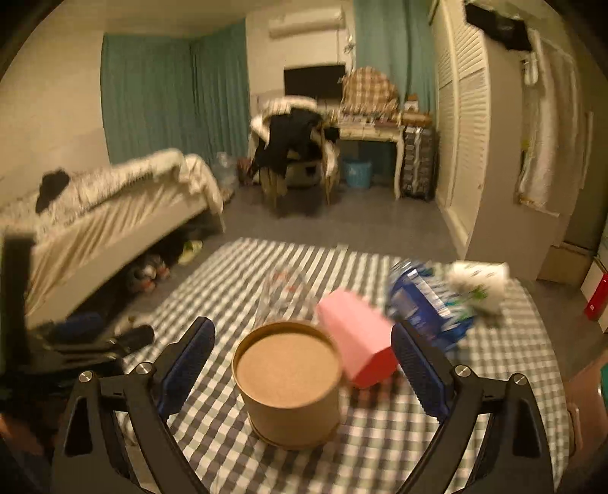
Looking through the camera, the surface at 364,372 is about 0.2 meters away.
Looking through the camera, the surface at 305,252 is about 0.4 meters away.
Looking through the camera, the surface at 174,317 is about 0.3 meters away.
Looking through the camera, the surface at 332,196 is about 2.2 meters away.
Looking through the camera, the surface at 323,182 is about 2.5 meters away.
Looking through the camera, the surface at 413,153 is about 1.9 meters away.
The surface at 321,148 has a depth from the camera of 1.7 meters.
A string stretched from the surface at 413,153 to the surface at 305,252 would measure 2.0 meters.
